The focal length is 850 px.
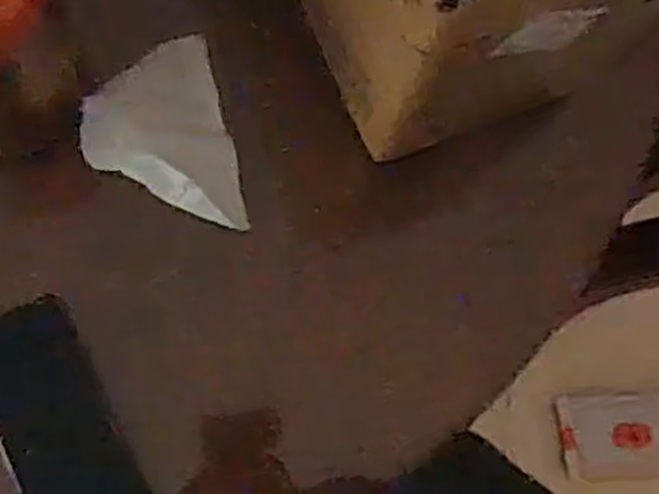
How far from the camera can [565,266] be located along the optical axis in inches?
26.51

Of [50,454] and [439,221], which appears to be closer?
[50,454]

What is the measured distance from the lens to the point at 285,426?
0.606 m

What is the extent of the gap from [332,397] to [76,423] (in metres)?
0.181

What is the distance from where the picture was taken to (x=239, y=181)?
2.002ft

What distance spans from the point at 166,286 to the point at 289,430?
0.434 feet

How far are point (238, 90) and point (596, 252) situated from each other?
302 mm

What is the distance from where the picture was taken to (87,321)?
1.929ft

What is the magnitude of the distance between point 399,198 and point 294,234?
0.273 feet

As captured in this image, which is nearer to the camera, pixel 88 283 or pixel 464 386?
pixel 88 283

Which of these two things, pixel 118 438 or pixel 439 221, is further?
pixel 439 221

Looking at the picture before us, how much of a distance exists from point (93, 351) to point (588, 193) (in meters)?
0.388

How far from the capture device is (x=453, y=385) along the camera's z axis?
2.124 ft

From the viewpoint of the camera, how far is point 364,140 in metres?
0.630

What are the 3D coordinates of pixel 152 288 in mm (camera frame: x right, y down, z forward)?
(-127, 30, 596)

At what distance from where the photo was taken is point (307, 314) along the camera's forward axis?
2.045ft

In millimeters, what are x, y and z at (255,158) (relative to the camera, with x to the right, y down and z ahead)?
(-55, -64, 615)

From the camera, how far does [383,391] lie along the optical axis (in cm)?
63.4

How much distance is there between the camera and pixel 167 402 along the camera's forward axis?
23.26 inches

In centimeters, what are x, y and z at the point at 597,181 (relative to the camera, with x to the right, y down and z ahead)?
(20.0, -5.1, 68.2)

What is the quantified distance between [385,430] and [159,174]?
0.243 meters
